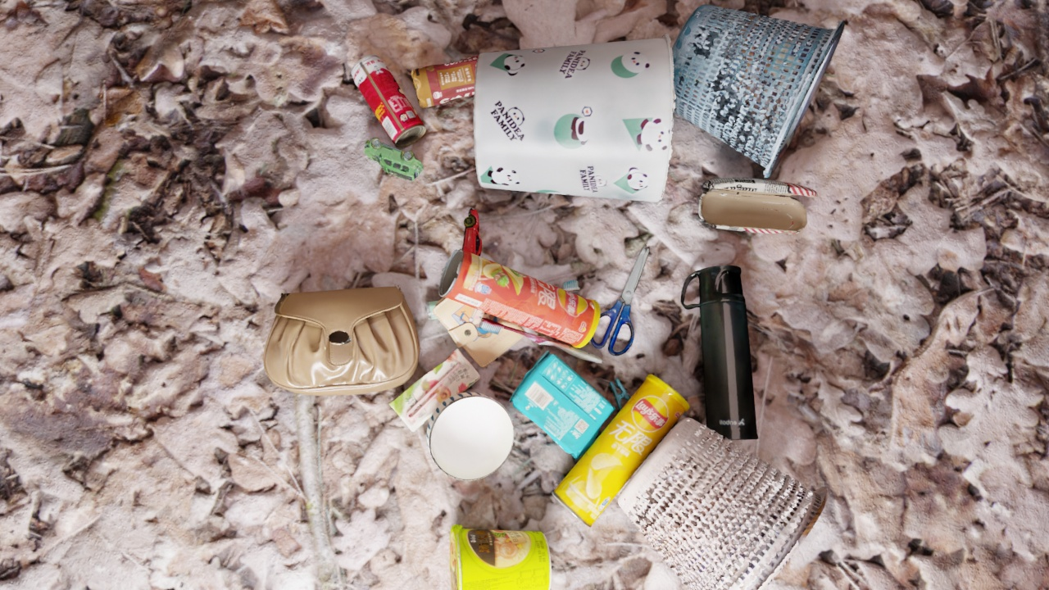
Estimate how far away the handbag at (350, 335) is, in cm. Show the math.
Edge pixels: (265, 342), (419, 342)
True size parallel to the image plane ≈ 20.9 cm
Size in pixels = 419 − 265 = 154 px
Focal length ≈ 750 px
Depth = focal length × true size / size in pixels = 750 × 20.9 / 154 = 101.8 cm
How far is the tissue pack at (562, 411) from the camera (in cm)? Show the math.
Edge pixels: (525, 374), (596, 436)
True size parallel to the image plane ≈ 13.1 cm
Size in pixels = √((596 − 525)² + (436 − 374)²) = 94 px
Depth = focal length × true size / size in pixels = 750 × 13.1 / 94 = 104.5 cm
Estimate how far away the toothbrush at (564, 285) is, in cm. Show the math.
Edge pixels: (426, 310), (579, 288)
True size parallel to the image plane ≈ 22.2 cm
Size in pixels = √((579 − 426)² + (310 − 288)²) = 155 px
Depth = focal length × true size / size in pixels = 750 × 22.2 / 155 = 107.4 cm
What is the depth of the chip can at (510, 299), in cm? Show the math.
Edge pixels: (446, 270), (596, 329)
True size parallel to the image plane ≈ 21.9 cm
Size in pixels = √((596 − 446)² + (329 − 270)²) = 161 px
Depth = focal length × true size / size in pixels = 750 × 21.9 / 161 = 102.0 cm
